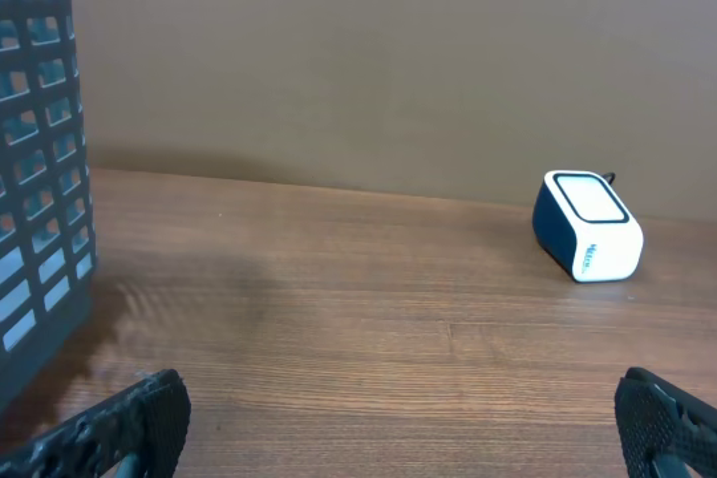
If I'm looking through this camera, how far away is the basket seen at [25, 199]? The basket seen at [25, 199] sits about 24.5 cm away.
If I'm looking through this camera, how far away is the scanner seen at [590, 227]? The scanner seen at [590, 227] sits about 45.9 cm away.
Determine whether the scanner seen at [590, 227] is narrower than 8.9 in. Yes
